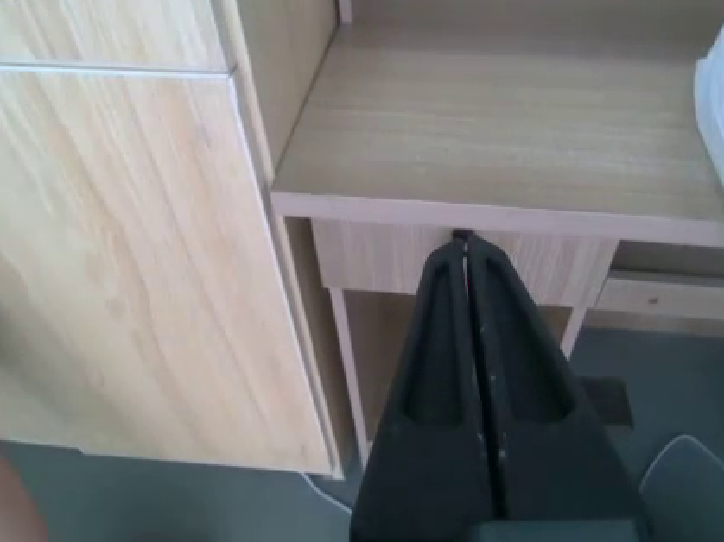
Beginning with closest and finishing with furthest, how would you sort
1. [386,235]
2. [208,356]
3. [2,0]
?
[2,0], [386,235], [208,356]

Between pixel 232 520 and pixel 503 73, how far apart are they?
84.1 centimetres

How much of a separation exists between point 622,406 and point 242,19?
1019 mm

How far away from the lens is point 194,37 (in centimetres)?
42.0

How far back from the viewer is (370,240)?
56.4 cm

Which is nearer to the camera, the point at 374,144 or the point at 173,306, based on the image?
the point at 374,144

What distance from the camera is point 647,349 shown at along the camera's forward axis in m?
1.197

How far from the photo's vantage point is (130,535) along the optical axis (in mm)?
992

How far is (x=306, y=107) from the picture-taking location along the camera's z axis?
603mm

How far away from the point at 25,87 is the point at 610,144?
517 mm

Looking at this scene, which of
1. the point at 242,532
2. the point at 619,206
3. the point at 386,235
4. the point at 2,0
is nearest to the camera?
the point at 2,0

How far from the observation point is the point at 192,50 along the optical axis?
42.8 cm

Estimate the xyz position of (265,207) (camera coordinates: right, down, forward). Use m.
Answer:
(-0.087, -0.057, 0.536)

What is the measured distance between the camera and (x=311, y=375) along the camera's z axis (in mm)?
751

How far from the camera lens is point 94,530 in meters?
0.999

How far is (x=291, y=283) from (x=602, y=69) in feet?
1.405

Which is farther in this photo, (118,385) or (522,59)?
(118,385)

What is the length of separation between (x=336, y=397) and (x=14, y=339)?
1.399 ft

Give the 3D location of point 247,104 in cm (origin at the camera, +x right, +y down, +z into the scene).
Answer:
(-9.1, -13.5, 47.5)

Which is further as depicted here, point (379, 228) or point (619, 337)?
point (619, 337)

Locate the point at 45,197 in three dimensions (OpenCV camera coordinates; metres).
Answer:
(-0.293, -0.068, 0.557)

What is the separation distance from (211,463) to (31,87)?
70.3 cm

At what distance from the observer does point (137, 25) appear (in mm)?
420
